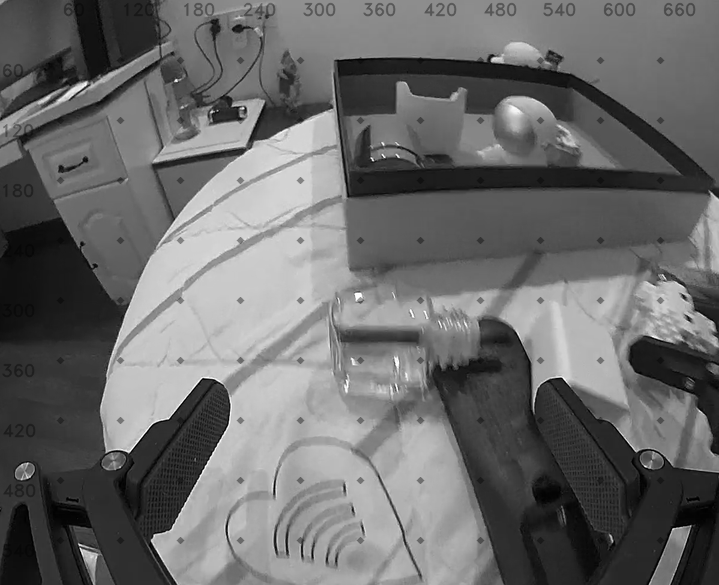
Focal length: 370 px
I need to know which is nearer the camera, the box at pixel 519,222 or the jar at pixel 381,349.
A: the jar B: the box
A
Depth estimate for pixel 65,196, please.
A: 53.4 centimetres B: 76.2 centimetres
B
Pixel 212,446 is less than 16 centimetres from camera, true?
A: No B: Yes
B
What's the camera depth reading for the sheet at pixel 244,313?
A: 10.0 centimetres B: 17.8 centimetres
B
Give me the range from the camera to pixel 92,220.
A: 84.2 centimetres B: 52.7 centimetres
A
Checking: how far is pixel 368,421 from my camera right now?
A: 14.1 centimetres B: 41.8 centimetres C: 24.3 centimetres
A
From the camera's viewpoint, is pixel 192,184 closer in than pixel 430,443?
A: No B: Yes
A
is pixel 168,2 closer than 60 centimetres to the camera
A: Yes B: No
B
